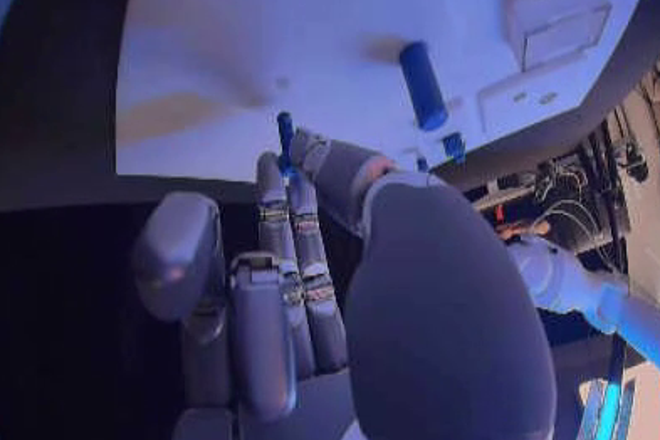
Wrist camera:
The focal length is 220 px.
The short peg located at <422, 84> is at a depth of 10 cm.
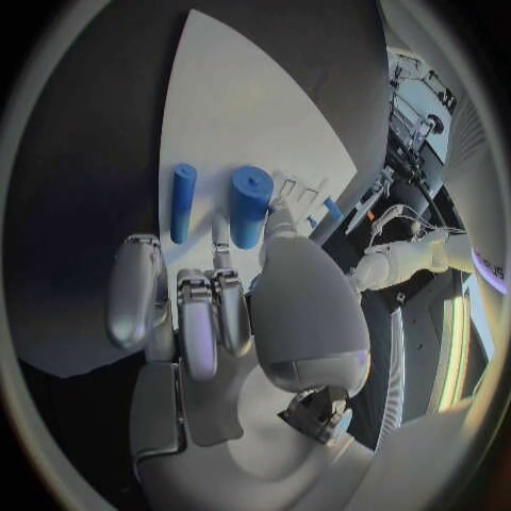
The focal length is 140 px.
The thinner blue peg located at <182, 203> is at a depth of 8 cm.
